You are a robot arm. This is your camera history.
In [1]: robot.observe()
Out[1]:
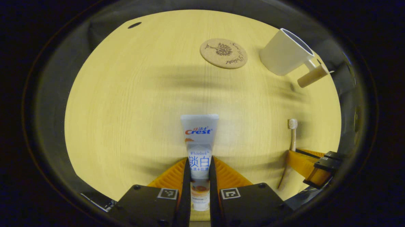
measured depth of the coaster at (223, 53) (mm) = 179
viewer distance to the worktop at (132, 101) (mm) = 156
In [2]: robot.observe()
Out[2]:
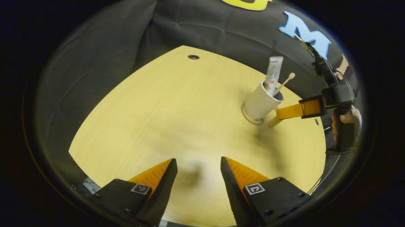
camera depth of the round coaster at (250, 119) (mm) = 296
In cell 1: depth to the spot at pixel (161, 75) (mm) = 167
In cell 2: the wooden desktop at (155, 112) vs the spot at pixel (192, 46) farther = spot at pixel (192, 46)
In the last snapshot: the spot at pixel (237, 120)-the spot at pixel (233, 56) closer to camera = spot at pixel (237, 120)
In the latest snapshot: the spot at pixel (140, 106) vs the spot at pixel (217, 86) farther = spot at pixel (217, 86)
